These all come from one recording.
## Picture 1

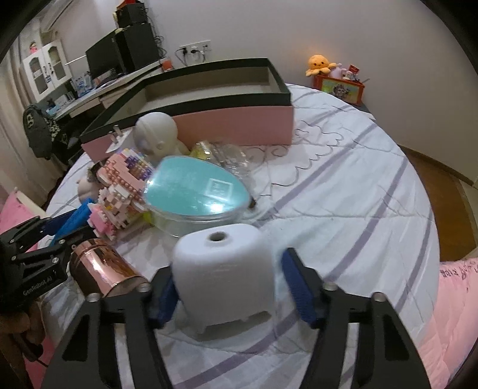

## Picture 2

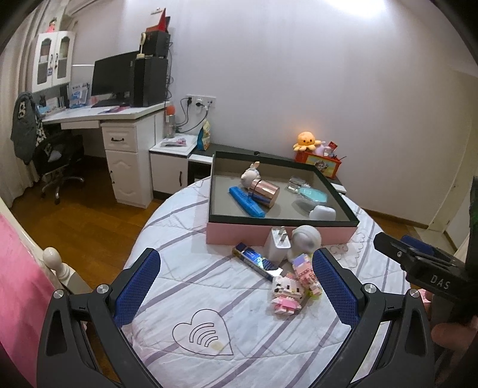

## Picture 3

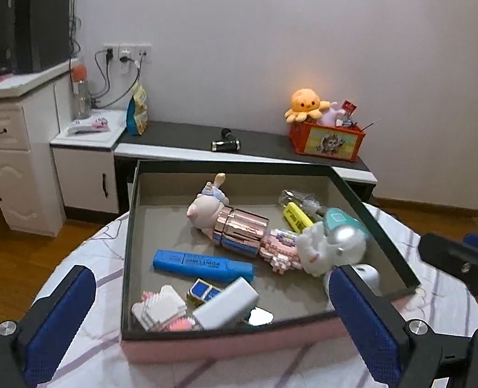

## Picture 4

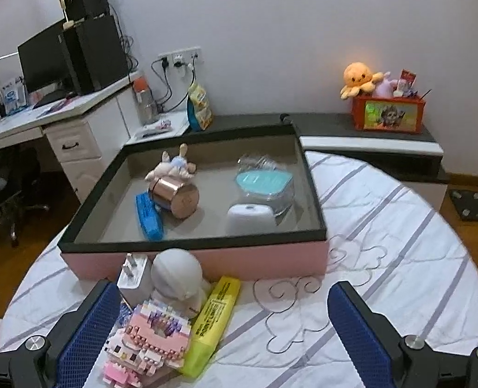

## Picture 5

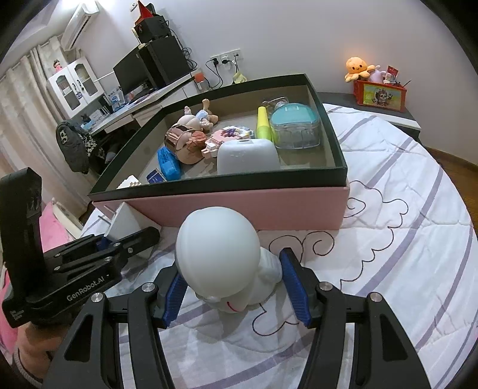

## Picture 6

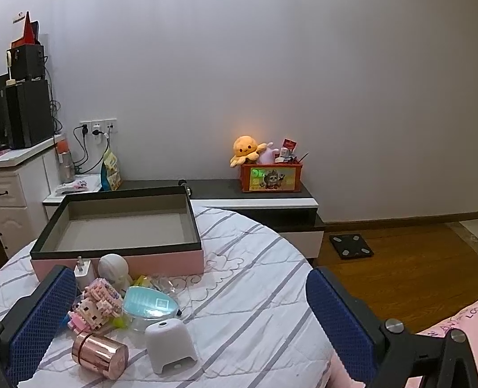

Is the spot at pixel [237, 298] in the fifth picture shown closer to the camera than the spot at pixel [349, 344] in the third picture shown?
Yes.

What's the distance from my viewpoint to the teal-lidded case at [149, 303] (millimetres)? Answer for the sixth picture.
305

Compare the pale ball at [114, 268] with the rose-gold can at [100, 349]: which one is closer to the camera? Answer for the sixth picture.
rose-gold can

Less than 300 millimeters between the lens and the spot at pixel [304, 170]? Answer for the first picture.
Yes.

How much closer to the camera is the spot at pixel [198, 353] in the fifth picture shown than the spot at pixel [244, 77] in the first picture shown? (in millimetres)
210

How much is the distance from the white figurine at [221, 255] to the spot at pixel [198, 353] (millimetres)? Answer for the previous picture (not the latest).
90

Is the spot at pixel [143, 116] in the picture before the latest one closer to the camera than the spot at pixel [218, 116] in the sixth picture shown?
Yes.

